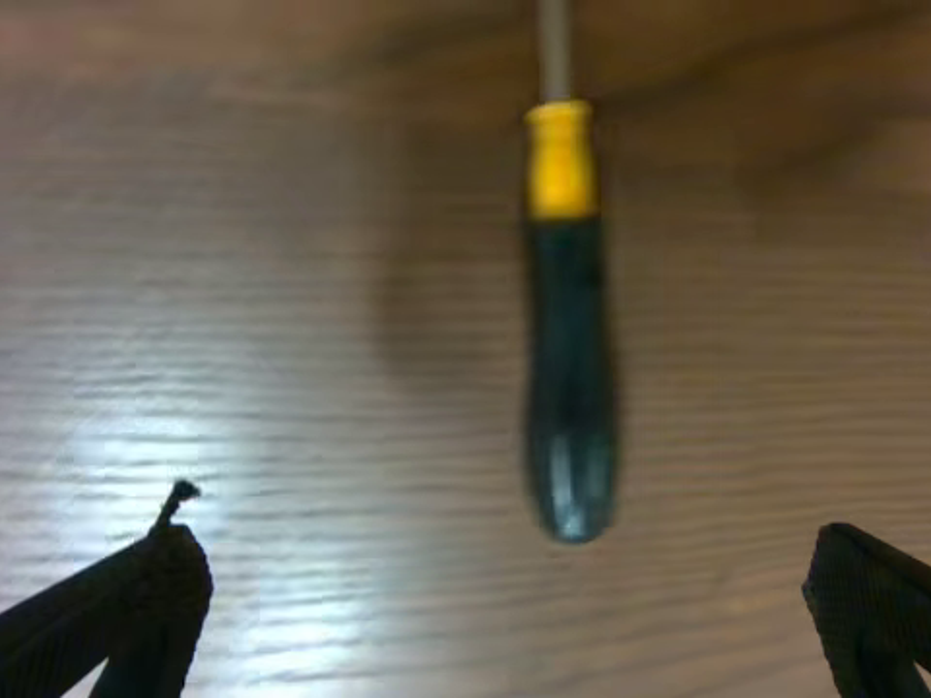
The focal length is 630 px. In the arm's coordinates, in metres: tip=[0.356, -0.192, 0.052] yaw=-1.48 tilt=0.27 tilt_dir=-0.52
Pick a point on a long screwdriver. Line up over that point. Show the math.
Long screwdriver: at (571, 419)
Going straight down, the gripper lands at: (462, 434)
Offset right in the picture ≈ 0.024 m
Offset up in the picture ≈ 0.008 m
Picture right, in the arm's axes = (cos(yaw), sin(yaw)) = (cos(-1.48), sin(-1.48)) = (0.091, -0.996)
Picture up, in the arm's axes = (-sin(yaw), cos(yaw)) = (0.996, 0.091)
Move = offset right × picture right + offset up × picture up = 0.024 × (0.091, -0.996) + 0.008 × (0.996, 0.091) = (0.010, -0.023) m
Target = tip + move = (0.356, -0.192) + (0.010, -0.023) = (0.366, -0.215) m
Distance to move = √(0.010² + (-0.023)²) = 0.025 m
Already lined up (within 0.02 m)? 0.025 ≥ 0.02, so no
